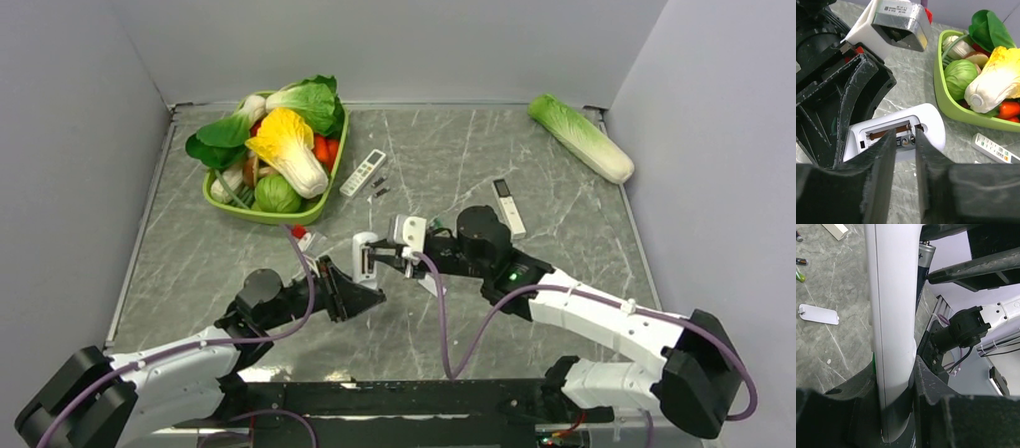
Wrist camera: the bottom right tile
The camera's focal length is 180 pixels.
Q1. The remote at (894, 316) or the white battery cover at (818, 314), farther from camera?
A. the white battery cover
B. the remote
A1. A

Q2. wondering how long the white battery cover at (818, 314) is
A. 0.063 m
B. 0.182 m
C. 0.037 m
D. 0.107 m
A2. A

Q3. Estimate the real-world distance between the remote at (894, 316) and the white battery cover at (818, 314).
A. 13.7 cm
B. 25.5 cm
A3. B

